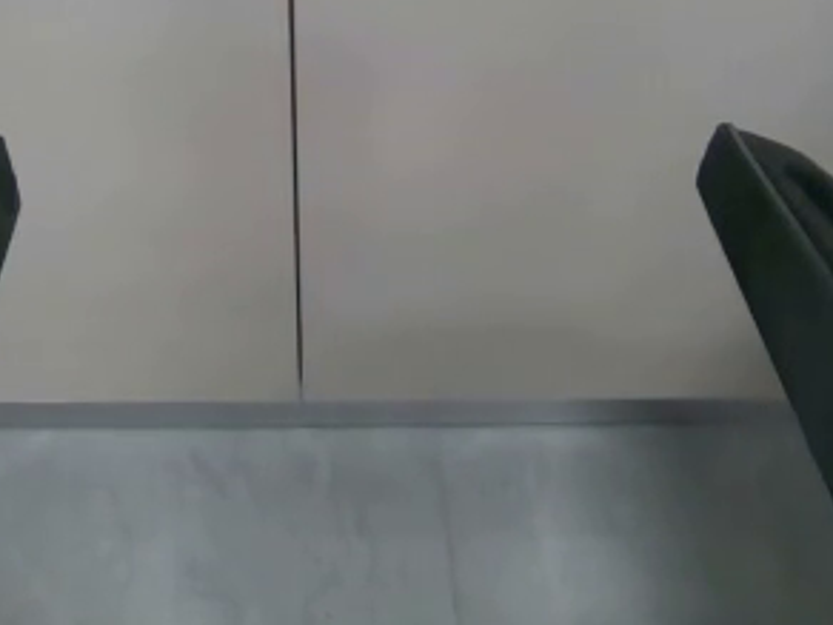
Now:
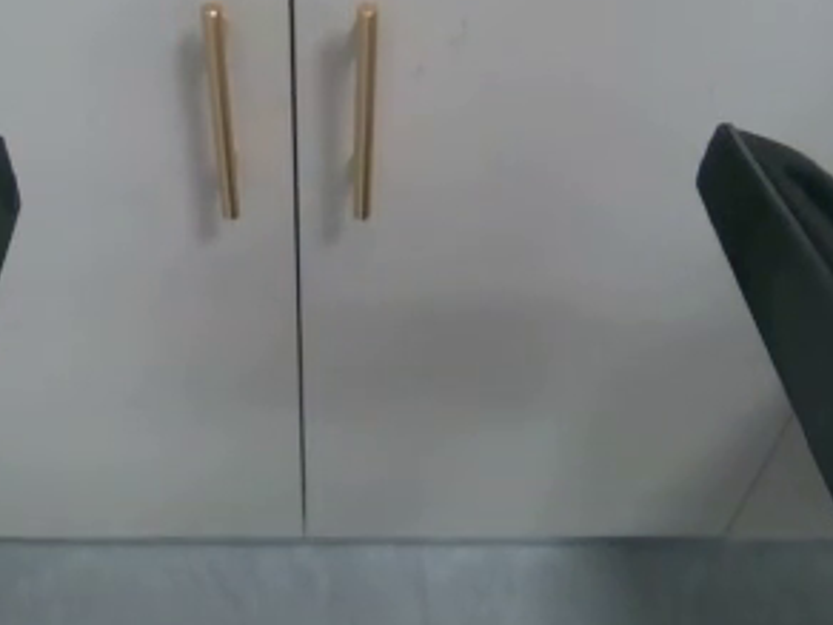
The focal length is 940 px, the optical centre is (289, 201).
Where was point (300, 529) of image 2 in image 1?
[296, 394]
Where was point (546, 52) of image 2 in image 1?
out of view
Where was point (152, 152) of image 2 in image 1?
out of view
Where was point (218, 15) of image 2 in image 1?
out of view
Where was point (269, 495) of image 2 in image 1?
[258, 339]
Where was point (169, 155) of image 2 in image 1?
out of view
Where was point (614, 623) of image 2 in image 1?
[667, 510]
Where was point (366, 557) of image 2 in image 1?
[373, 440]
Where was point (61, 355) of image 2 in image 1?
out of view
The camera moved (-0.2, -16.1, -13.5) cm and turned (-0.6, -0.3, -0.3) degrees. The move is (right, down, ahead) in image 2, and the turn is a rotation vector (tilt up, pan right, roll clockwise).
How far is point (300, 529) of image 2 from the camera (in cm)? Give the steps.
Same point in image 1: (296, 394)
Lens distortion: small
Corrected for the turn = (296, 394) rotated by (0.6, 0.3, 0.3) degrees = (300, 384)
Disparity in y = 384 - 529 = -145 px
Pixels from centre = 384 - 201 = 183 px
Depth = (focal length · move down - pixels from centre · move ahead) / disparity = (940 · (-16.1) - 183 · (-13.5)) / (-145) = (-15134 - (-2470.5)) / (-145) = -12663.5 / (-145) = 87.3 cm
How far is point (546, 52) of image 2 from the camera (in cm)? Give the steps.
Same point in image 1: out of view, so can't triangulate
Depth by eye ≈ 49.2 cm
